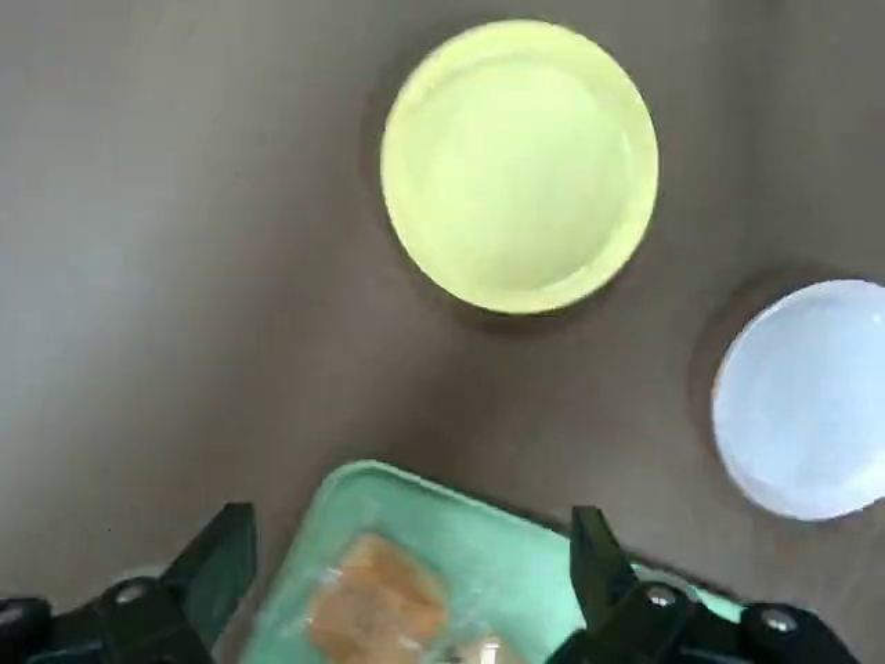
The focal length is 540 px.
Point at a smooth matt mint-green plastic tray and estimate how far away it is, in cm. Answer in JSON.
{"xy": [502, 566], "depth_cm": 40.9}
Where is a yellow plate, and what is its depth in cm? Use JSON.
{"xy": [520, 145], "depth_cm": 36.3}
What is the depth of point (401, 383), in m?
0.381
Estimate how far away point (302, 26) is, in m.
0.342
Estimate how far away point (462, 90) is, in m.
0.352
